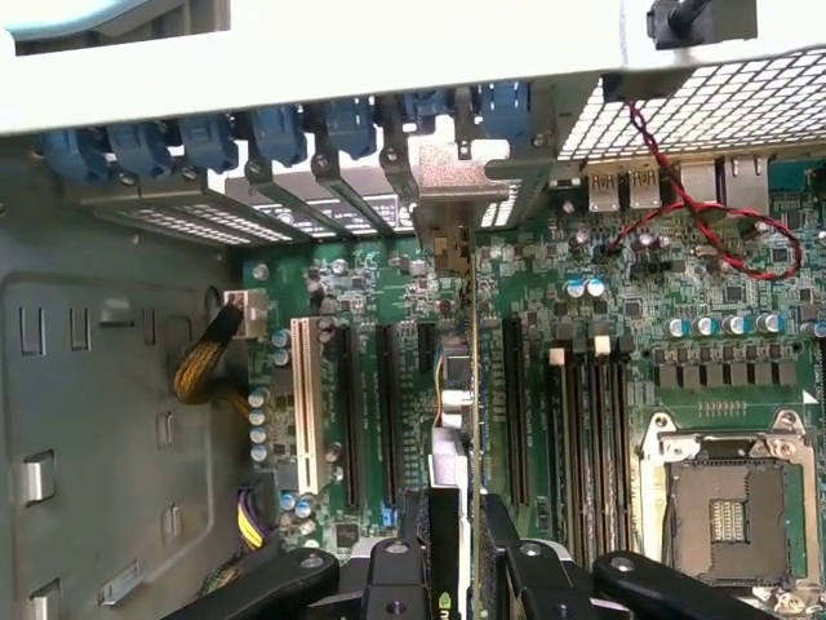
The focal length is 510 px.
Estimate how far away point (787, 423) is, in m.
0.232
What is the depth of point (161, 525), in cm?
20.0
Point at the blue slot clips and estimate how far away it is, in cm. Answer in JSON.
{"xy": [337, 129], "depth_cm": 13.2}
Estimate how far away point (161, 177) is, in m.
0.150
